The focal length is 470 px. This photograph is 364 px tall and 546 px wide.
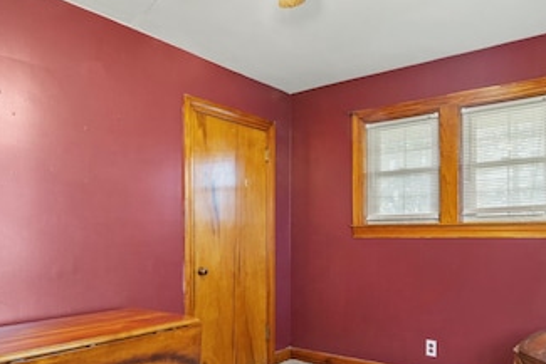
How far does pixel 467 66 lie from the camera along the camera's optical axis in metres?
3.22

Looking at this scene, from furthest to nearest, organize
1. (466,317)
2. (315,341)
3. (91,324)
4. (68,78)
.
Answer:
(315,341) → (466,317) → (68,78) → (91,324)

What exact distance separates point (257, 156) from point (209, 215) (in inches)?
28.2

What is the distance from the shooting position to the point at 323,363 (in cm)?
368

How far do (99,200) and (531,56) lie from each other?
2.75 metres

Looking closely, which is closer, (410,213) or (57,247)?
(57,247)

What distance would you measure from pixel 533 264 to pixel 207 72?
2500 mm

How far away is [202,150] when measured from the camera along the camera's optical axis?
3296 mm

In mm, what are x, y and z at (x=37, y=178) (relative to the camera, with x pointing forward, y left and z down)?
(2392, 1173, -4)

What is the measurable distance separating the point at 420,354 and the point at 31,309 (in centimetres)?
251

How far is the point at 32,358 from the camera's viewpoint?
5.42 feet

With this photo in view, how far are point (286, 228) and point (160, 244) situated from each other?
4.40 feet

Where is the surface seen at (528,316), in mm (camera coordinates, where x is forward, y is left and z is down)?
(2823, -1607, 851)

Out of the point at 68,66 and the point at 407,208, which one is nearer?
the point at 68,66

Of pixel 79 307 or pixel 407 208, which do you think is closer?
pixel 79 307

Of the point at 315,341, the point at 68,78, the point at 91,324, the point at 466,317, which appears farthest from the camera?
the point at 315,341

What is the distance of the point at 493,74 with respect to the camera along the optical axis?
3.11 m

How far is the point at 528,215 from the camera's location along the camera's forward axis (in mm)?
2913

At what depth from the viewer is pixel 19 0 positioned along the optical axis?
2422mm

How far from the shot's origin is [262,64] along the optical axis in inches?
138

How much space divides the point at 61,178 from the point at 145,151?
0.56 m

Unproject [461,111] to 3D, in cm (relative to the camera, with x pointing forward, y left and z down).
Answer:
(323, -129, -46)

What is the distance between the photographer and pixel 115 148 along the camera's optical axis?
9.05ft
